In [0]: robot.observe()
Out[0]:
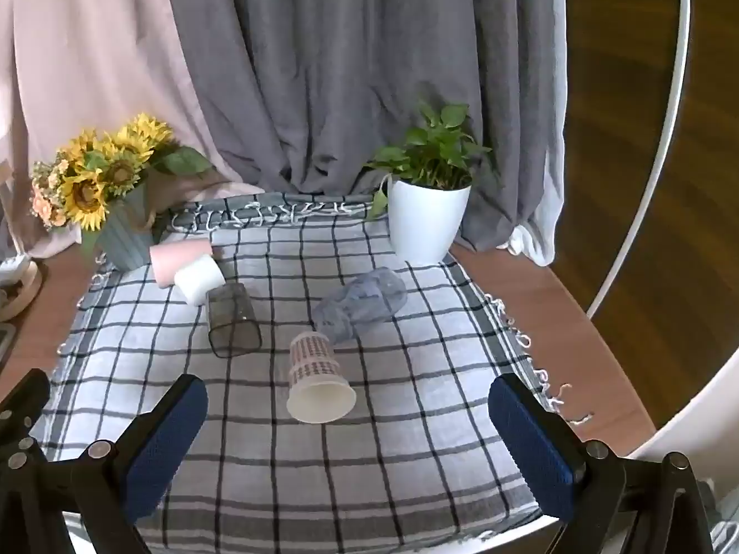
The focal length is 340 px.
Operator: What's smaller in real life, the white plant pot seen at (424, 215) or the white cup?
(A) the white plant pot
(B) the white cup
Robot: B
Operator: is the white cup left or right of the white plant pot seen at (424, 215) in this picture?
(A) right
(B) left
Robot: B
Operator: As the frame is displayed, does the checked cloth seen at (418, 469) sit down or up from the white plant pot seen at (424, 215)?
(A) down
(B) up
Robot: A
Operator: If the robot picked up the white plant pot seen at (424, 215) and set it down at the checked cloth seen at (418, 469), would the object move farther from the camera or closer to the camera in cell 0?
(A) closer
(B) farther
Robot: A
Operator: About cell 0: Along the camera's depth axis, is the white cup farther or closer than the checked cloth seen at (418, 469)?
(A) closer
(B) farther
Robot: B
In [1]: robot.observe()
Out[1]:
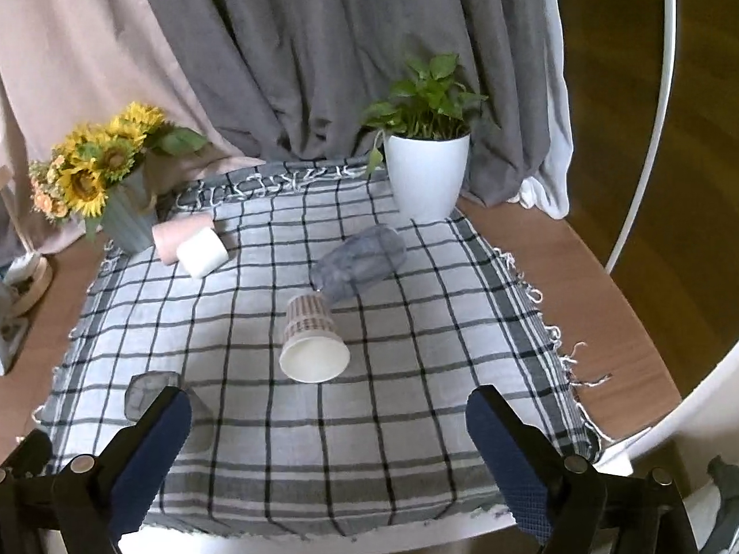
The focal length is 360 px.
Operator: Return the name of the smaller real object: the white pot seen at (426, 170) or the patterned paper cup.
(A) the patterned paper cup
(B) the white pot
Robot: A
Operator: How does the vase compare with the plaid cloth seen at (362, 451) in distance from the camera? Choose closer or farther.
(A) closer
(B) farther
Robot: B
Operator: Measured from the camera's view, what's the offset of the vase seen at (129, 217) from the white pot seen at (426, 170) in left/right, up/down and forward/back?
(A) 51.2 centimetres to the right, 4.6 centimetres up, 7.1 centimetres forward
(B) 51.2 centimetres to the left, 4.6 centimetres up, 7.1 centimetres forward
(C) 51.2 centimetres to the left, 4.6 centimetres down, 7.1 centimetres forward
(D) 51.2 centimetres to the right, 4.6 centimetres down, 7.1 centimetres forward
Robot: C
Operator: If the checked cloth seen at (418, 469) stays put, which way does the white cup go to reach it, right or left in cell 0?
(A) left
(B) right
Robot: B
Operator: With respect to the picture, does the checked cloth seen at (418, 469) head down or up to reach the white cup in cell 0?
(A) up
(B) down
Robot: A
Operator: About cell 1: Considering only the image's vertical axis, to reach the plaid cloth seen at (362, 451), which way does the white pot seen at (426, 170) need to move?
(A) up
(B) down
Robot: B
